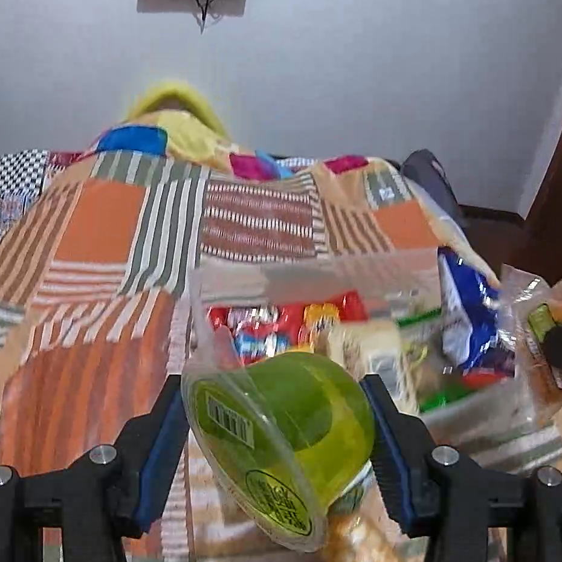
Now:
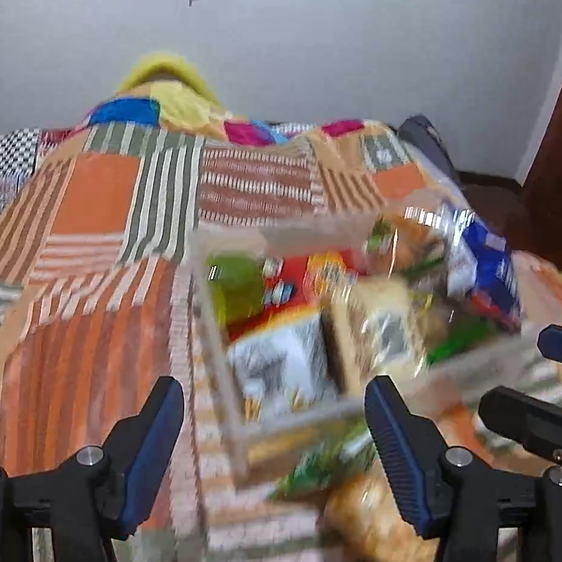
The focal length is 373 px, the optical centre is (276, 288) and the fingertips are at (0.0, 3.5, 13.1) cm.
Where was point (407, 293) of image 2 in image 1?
[401, 334]
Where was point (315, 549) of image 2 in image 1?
out of view
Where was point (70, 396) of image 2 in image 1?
[67, 423]
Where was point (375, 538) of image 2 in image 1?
out of view
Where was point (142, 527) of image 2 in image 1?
[133, 553]
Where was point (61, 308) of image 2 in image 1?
[63, 335]
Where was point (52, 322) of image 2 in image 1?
[52, 349]
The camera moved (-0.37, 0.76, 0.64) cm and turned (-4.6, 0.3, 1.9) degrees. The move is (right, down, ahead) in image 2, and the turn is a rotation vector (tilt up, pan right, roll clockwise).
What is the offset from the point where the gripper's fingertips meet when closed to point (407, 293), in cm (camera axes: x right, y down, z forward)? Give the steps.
Same point in image 1: (401, 334)
Lens distortion: too large to triangulate
Depth ≈ 22.2 cm
Right of the camera ≈ 8.2 cm
Down from the camera ≈ 0.3 cm
Offset = (right, down, depth) - fingertips = (8.2, 0.3, 22.2) - (0.0, 3.5, 13.1) = (8.2, -3.2, 9.1) cm
Would the fingertips close on that exact spot? no
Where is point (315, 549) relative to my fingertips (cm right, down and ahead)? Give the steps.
Same point in image 1: out of view, so can't triangulate
Depth ≈ 17.2 cm
Right of the camera ≈ 2.2 cm
Down from the camera ≈ 14.7 cm
Offset = (right, down, depth) - fingertips = (2.2, 14.7, 17.2) - (0.0, 3.5, 13.1) = (2.2, 11.2, 4.1) cm
Would the fingertips close on that exact spot? no
